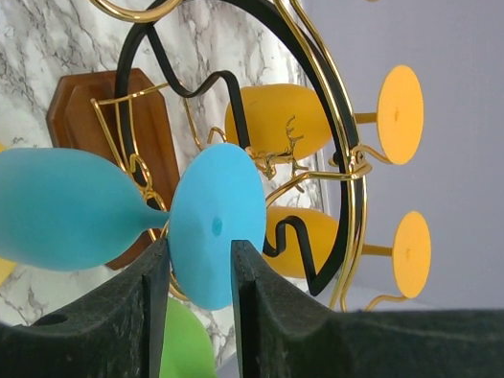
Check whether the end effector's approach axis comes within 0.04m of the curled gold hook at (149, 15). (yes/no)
no
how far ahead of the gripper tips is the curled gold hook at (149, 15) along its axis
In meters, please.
approximately 0.081m
